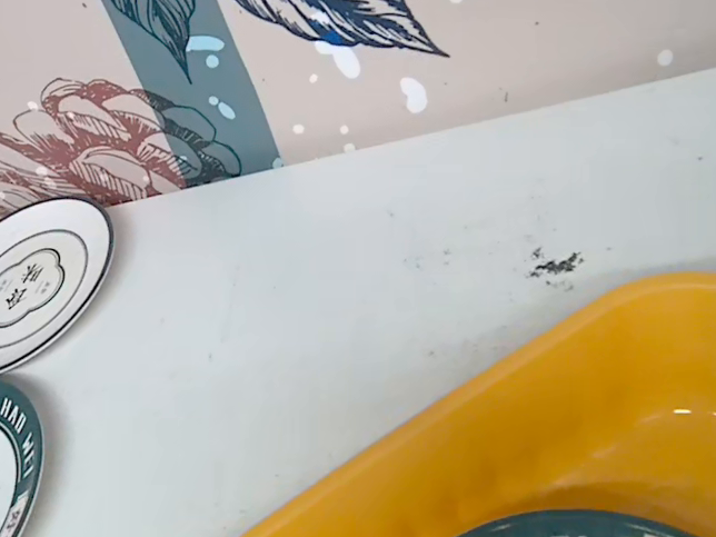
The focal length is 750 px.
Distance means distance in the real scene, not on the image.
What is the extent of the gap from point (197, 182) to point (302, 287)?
0.179 m

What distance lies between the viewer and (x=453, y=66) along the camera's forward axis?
555mm

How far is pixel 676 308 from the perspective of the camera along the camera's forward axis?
34.7cm

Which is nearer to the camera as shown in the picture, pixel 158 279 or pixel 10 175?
pixel 158 279

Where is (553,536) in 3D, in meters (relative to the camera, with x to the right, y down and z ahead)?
(0.073, 0.099, 0.328)

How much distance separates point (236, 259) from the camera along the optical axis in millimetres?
535

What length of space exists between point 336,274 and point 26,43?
0.297m

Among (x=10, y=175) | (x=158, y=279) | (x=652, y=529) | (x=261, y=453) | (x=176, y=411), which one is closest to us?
(x=652, y=529)

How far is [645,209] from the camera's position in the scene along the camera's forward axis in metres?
0.472

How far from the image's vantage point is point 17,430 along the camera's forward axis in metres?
0.464

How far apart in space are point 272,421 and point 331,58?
256 millimetres

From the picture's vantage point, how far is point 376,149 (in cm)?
57.3

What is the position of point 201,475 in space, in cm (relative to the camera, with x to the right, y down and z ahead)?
(-9.2, 10.9, 42.5)

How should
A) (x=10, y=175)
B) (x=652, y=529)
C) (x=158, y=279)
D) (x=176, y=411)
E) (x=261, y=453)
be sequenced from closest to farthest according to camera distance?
(x=652, y=529), (x=261, y=453), (x=176, y=411), (x=158, y=279), (x=10, y=175)

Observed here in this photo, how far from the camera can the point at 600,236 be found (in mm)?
468

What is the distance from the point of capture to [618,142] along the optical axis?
0.513 meters

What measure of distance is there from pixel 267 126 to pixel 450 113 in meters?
0.139

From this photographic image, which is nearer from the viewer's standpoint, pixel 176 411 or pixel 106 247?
pixel 176 411

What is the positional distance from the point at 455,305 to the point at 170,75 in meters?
0.274

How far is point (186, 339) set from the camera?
0.496 metres

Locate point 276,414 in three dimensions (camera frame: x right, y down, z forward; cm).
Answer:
(-5.1, 7.8, 43.9)

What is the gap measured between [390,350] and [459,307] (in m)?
0.047

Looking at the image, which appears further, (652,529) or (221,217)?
(221,217)
